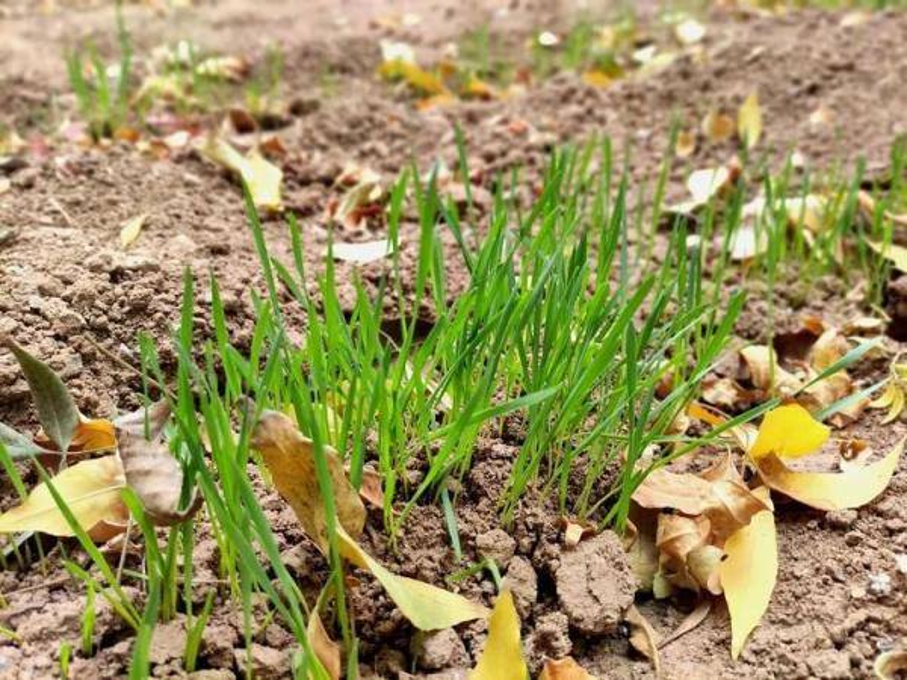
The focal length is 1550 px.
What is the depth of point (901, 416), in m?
0.62
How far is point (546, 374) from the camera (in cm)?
54.2
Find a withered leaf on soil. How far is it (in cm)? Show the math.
Position in the image: (349, 517)
Edges: (256, 426), (449, 626)
Apparent size = √((449 − 256)² + (626 − 426)²) = 278 px
Actual size ≈ 8.8 cm
Depth = focal length × actual size ÷ apparent size = 1550 × 8.8 ÷ 278 = 49.1 cm
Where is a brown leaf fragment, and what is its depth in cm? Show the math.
Position in the image: (154, 479)
Edges: (123, 429), (183, 520)
Apparent size = √((183 − 123)² + (520 − 429)²) = 109 px
Actual size ≈ 3.3 cm
Depth = focal length × actual size ÷ apparent size = 1550 × 3.3 ÷ 109 = 46.9 cm
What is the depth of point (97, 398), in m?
0.56
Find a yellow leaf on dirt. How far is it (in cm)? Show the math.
Position in the image: (749, 574)
Edges: (735, 658), (764, 487)
Apparent size = √((764 − 735)² + (658 − 487)²) = 173 px
Actual size ≈ 5.9 cm
Depth = focal length × actual size ÷ apparent size = 1550 × 5.9 ÷ 173 = 52.9 cm
